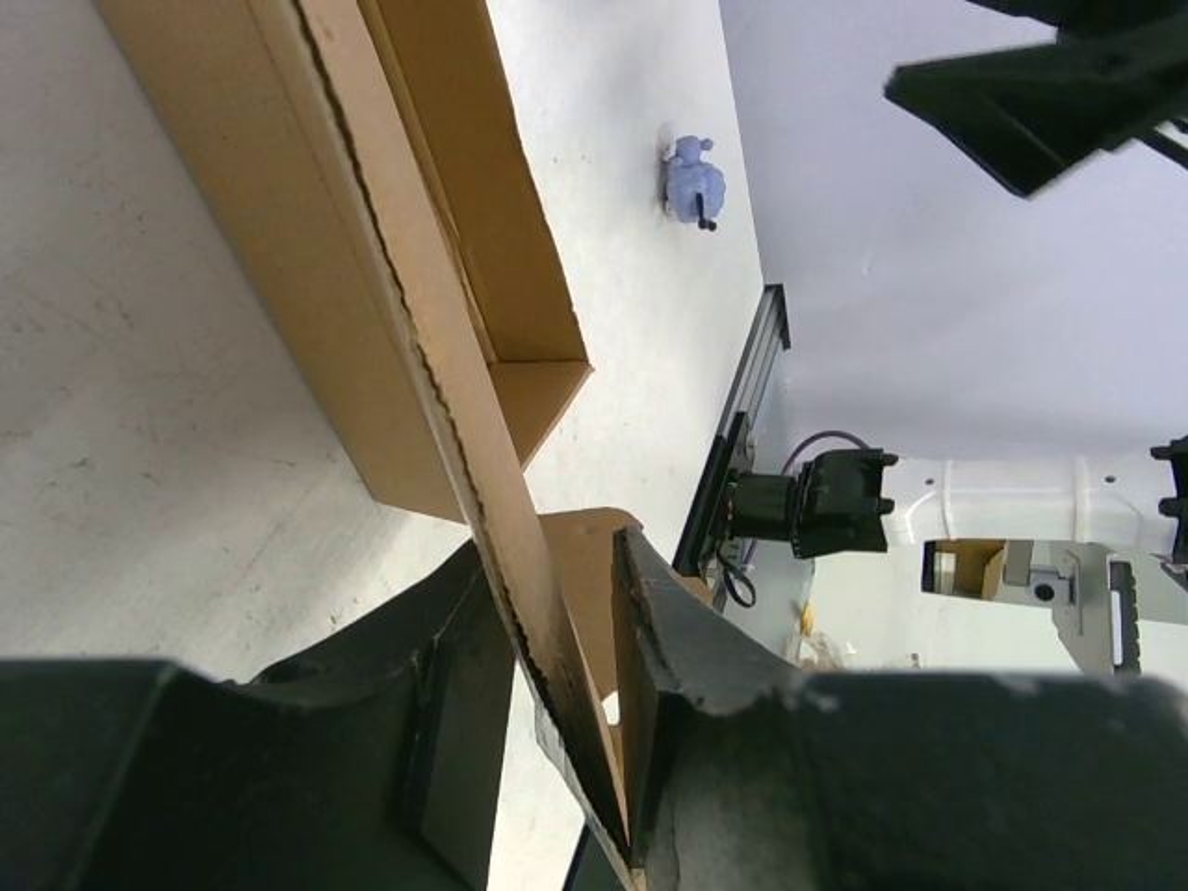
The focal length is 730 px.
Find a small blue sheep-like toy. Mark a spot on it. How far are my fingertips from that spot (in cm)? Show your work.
Where the fingertips would meet: pixel (565, 538), depth ≈ 14.9 cm
Small blue sheep-like toy: pixel (695, 184), depth ≈ 50.1 cm
Ahead = object depth − fingertip depth = 50.1 − 14.9 = 35.2 cm
Right of the fingertips ≈ 7.7 cm
Down from the fingertips ≈ -20.2 cm
Total distance = √(ahead² + right² + down²) = √(35.2² + 7.7² + (-20.2)²) = 41.3 cm
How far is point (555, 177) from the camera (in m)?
0.384
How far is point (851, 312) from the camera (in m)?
0.850
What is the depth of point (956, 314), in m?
0.798
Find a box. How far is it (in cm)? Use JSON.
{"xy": [236, 93], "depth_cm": 17.2}
